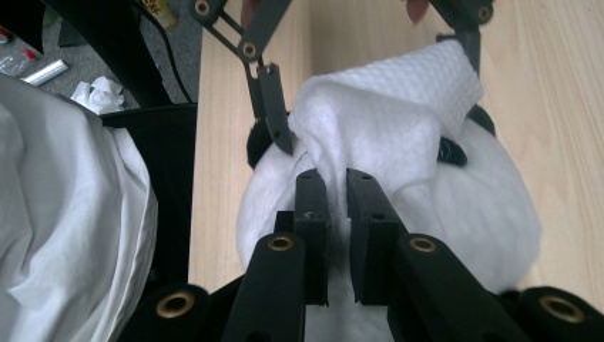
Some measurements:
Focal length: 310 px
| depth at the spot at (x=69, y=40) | 113 cm |
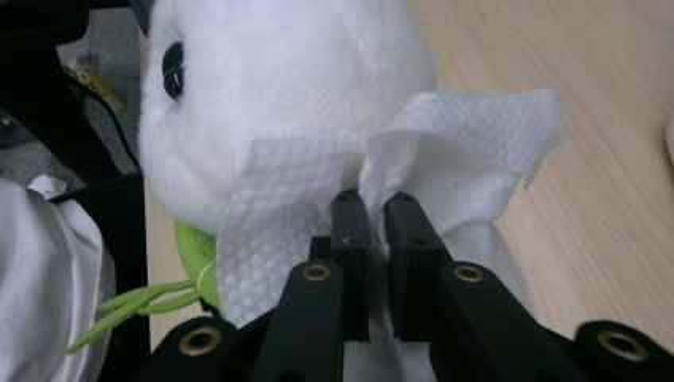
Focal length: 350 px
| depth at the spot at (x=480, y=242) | 12 cm |
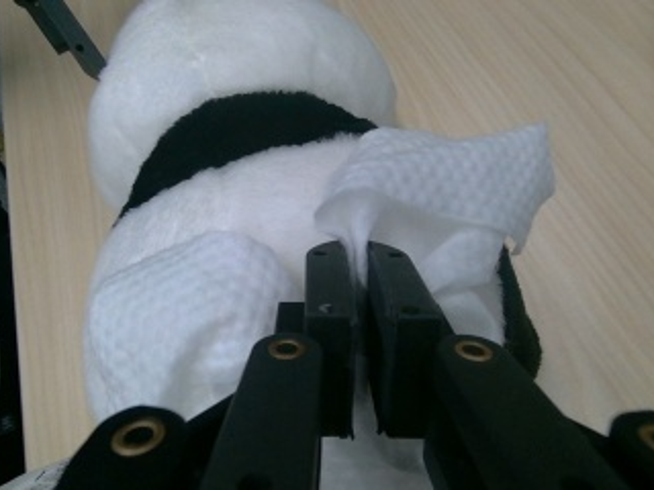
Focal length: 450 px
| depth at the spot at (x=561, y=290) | 22 cm |
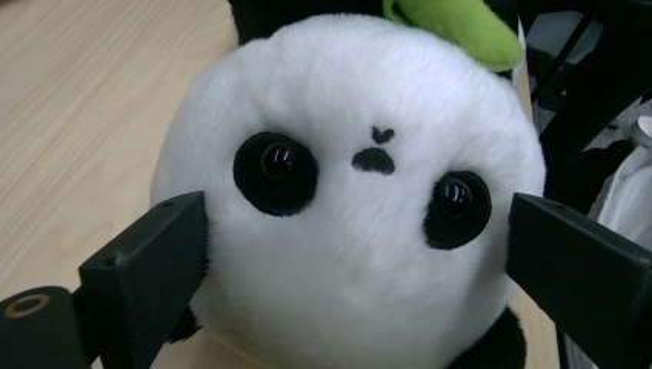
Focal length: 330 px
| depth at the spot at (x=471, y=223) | 8 cm |
